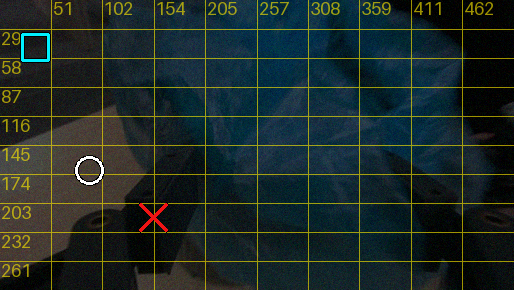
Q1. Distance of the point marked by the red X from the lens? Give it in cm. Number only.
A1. 6.6

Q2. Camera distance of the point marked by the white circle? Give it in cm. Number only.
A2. 38.0

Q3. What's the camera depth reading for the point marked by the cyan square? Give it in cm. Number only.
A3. 141.0

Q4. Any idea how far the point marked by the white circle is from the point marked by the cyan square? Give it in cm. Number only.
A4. 151.2

